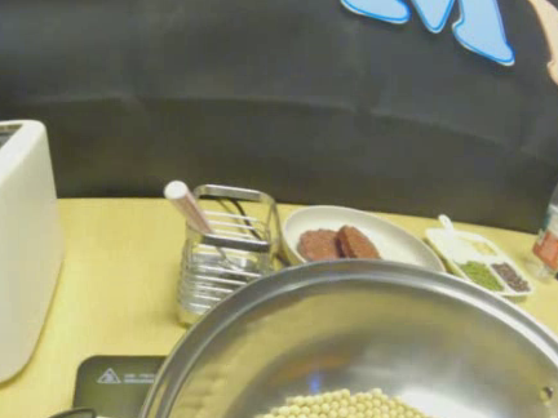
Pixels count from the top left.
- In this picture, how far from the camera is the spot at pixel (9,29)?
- 40 cm.
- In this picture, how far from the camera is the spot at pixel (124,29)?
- 46 cm.
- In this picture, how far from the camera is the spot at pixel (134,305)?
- 36 cm.
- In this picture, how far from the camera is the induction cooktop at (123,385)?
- 21 cm.
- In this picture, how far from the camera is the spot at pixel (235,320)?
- 19 cm.
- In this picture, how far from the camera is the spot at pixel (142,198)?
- 56 cm.
